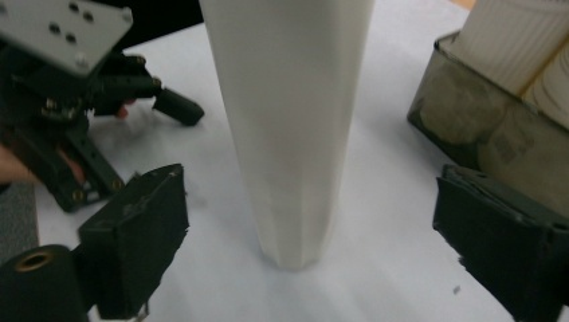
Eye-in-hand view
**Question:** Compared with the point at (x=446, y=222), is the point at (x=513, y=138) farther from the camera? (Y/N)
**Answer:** Y.

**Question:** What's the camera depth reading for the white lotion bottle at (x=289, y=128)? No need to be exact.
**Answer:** 0.10 m.

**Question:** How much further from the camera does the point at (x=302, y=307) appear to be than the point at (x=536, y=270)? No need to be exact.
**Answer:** 0.12 m.

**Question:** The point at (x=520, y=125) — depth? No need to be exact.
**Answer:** 0.18 m.

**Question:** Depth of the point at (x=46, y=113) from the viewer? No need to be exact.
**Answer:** 0.17 m.

